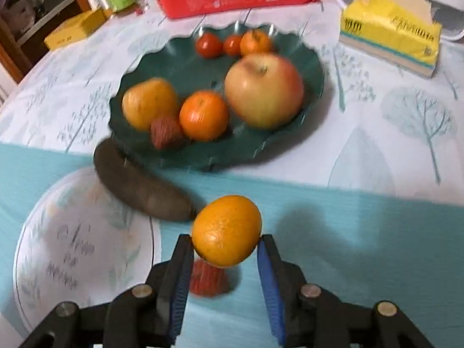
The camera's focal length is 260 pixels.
Operator: Estimate the distance between the camera and the yellow tissue box near (84, 25).
Robot: about 51.5 cm
Operator: The large yellow fruit near (227, 229) — how wide is it in reality?
Robot: about 3.4 cm
Operator: What would you say the width of the round orange citrus fruit near (203, 114) is?
Robot: about 4.5 cm
Operator: From this vantage point, how far off is the wrinkled red fruit near (166, 130)?
Robot: about 22.4 cm
Operator: checking depth order, the round orange citrus fruit near (203, 114) or the large yellow fruit near (227, 229) nearer the camera?
Robot: the large yellow fruit
